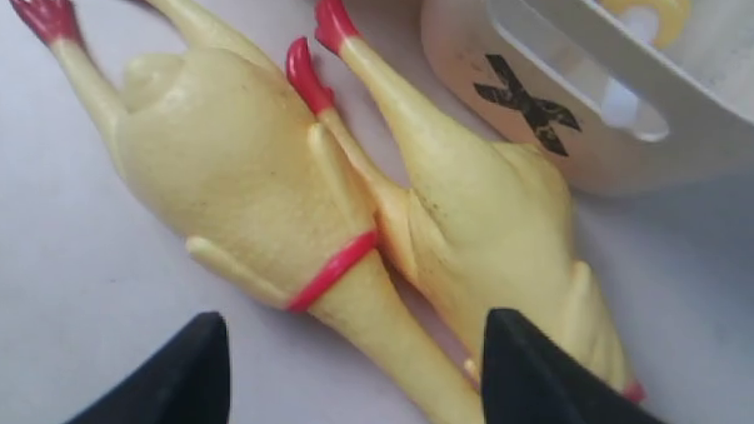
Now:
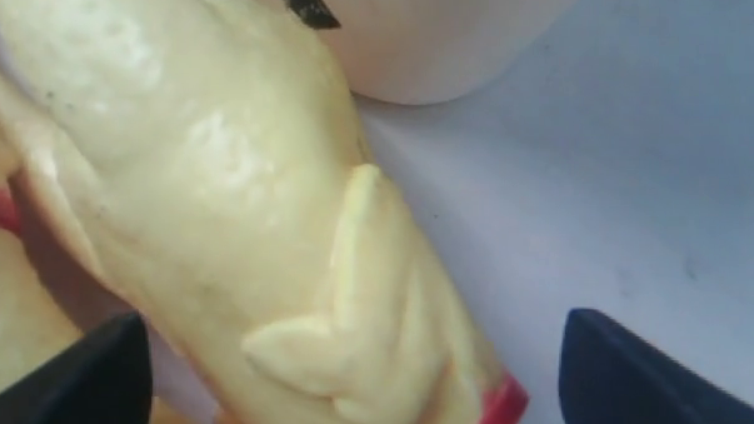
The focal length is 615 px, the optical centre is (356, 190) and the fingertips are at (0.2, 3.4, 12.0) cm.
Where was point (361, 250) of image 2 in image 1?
[580, 314]
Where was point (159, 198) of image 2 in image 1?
[480, 265]
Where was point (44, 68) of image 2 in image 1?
[434, 192]
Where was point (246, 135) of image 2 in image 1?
[530, 247]
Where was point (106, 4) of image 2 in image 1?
[470, 169]
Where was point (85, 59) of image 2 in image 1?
[457, 194]
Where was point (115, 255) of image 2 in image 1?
[438, 278]
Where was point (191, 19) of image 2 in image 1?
[508, 179]
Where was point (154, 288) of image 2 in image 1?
[461, 301]
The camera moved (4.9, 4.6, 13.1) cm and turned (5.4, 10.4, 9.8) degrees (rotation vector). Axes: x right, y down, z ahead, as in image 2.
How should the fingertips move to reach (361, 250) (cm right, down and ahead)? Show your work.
In image 1: (580, 314)
Lens distortion: small
With the camera's turn undone = (580, 314) rotated by (-5.4, -10.4, -9.8) degrees = (486, 338)
Disparity in x = 486 - 361 = 125 px
Pixels from centre = 486 - 356 = 130 px
Depth = (focal length · move right - pixels from centre · move ahead) / disparity = (615 · 4.9 - 130 · 13.1) / 125 = (3013.5 - 1703) / 125 = 1310.5 / 125 = 10.5 cm
Right of the camera = (x - centre x) · depth / focal length = (361 - 356) · 10.5 / 615 = 0.1 cm
Down from the camera = (y - centre y) · depth / focal length = (250 - 190) · 10.5 / 615 = 1.0 cm
From the fingertips = (right, down, depth) - fingertips = (0.1, 1.0, 10.5) - (0.2, 3.4, 12.0) = (-0.1, -2.4, -1.5) cm
Would the fingertips close on that exact spot? no
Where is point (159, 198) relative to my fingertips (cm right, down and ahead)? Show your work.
In image 1: (480, 265)
Lens distortion: small
With the camera's turn undone = (480, 265) rotated by (-5.4, -10.4, -9.8) degrees = (384, 310)
Disparity in x = 384 - 159 = 225 px
Pixels from centre = 384 - 356 = 28 px
Depth = (focal length · move right - pixels from centre · move ahead) / disparity = (615 · 4.9 - 28 · 13.1) / 225 = (3013.5 - 366.8) / 225 = 2646.7 / 225 = 11.8 cm
Right of the camera = (x - centre x) · depth / focal length = (159 - 356) · 11.8 / 615 = -3.8 cm
Down from the camera = (y - centre y) · depth / focal length = (198 - 190) · 11.8 / 615 = 0.2 cm
From the fingertips = (right, down, depth) - fingertips = (-3.8, 0.2, 11.8) - (0.2, 3.4, 12.0) = (-4.0, -3.2, -0.2) cm
Would the fingertips close on that exact spot? no
